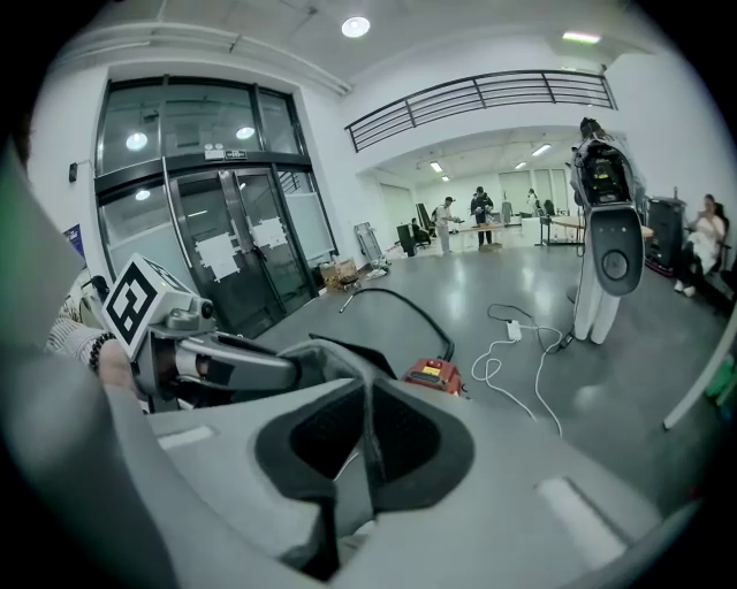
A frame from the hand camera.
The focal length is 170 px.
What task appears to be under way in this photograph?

Robotic equipment appears to be undergoing setup or testing, although the exact task is not clear.

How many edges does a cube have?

Twelve edges

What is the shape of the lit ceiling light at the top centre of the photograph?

Round

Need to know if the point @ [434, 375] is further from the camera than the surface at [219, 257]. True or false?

false

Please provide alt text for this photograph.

A fisheye view shows a spacious indoor room with robotic equipment, glass doors, a railed balcony and several people in the background.

